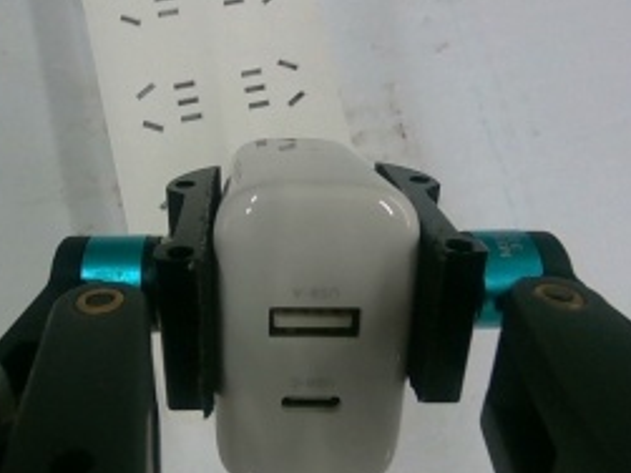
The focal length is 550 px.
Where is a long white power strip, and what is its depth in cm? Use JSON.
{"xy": [204, 16], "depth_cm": 20.2}
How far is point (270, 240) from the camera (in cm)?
8.9
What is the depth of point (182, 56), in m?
0.20
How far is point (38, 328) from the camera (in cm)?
8.2
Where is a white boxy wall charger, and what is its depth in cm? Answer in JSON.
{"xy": [318, 230], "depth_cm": 8.8}
